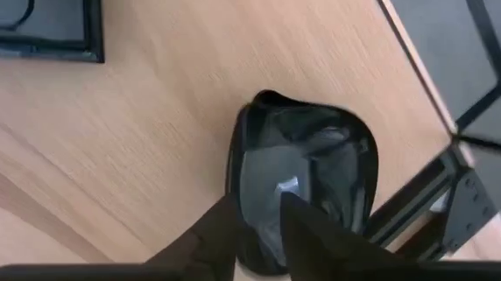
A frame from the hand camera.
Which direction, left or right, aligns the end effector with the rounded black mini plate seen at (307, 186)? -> right
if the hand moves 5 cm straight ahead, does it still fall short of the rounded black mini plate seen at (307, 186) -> no
